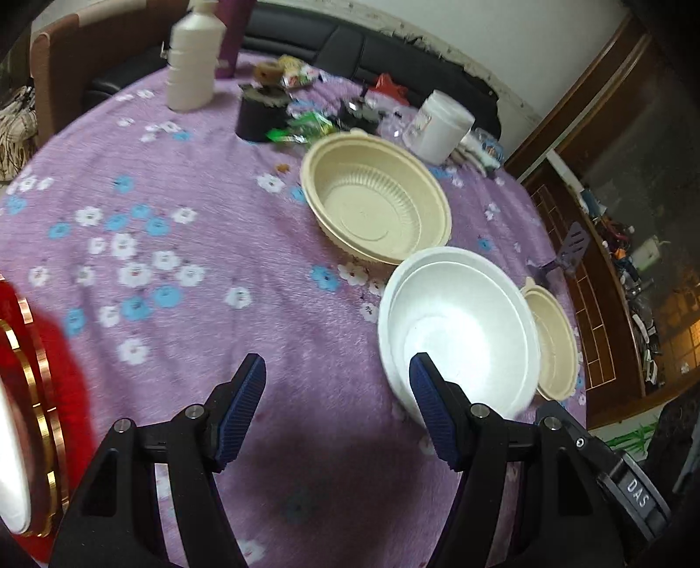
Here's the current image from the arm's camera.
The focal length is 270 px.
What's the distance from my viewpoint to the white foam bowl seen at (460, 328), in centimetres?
22.1 centimetres
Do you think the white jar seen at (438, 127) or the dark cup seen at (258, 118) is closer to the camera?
the dark cup
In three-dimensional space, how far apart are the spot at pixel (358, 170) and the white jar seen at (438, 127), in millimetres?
190 millimetres
